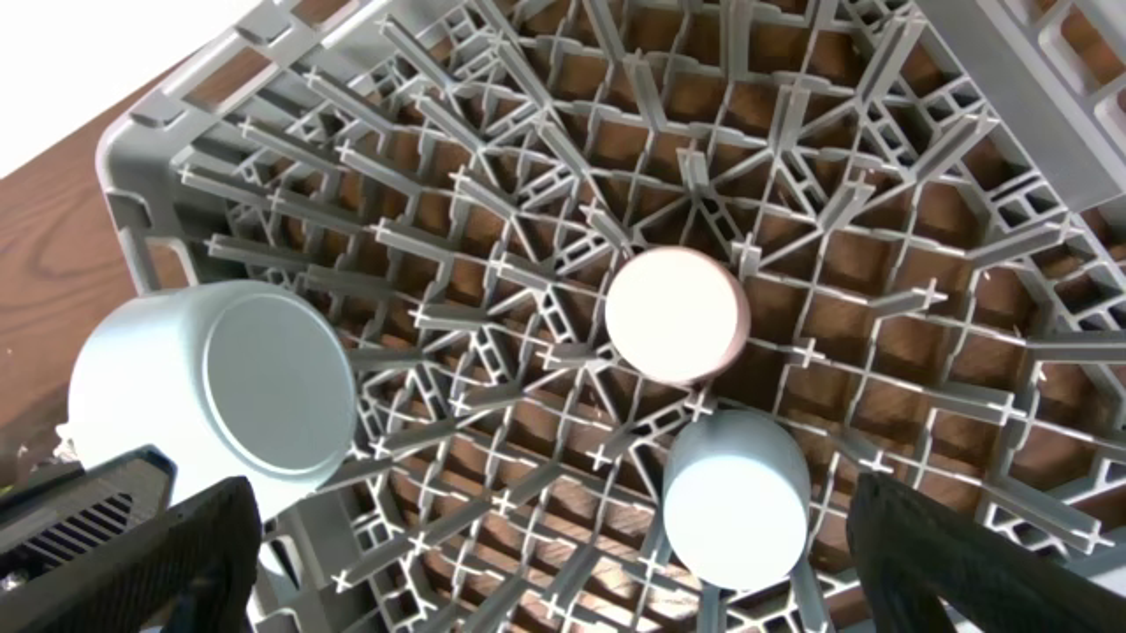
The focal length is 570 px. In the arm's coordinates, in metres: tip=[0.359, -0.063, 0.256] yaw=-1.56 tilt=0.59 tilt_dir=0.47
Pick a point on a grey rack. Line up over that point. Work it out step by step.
Grey rack: at (447, 152)
Where the gripper would land: (682, 413)
Gap right in the picture ≈ -0.156 m
Gap up in the picture ≈ 0.174 m
Picture right, in the arm's axes = (cos(yaw), sin(yaw)) = (cos(-1.56), sin(-1.56)) = (0.011, -1.000)
Picture up, in the arm's axes = (-sin(yaw), cos(yaw)) = (1.000, 0.011)
Move = gap right × picture right + gap up × picture up = -0.156 × (0.011, -1.000) + 0.174 × (1.000, 0.011) = (0.172, 0.158) m
New position = tip + move = (0.359, -0.063) + (0.172, 0.158) = (0.531, 0.095) m
Distance to move = √(0.172² + 0.158²) = 0.234 m
Lined up to begin with (within 0.02 m)? 0.234 ≥ 0.02, so no
